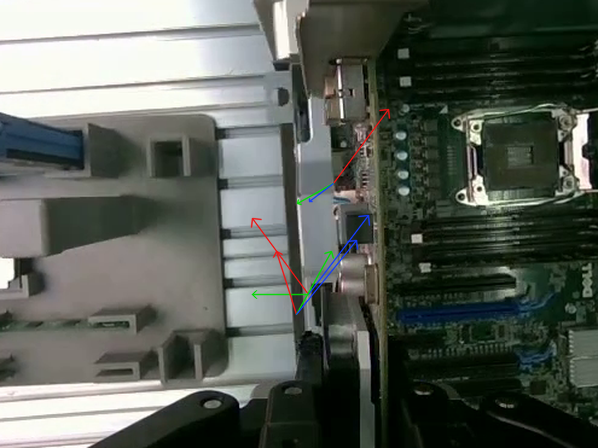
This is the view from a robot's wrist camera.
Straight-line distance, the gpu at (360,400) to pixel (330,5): 0.09 metres.
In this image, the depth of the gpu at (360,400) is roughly 0.12 metres.
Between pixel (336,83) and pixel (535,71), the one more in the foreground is pixel (336,83).
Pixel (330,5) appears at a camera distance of 0.10 metres.
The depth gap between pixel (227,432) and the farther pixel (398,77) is 0.25 metres.
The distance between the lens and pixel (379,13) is 0.10 metres.
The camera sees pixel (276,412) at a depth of 0.10 metres.
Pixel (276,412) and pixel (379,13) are 0.09 metres apart.
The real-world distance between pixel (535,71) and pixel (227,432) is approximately 0.35 metres.
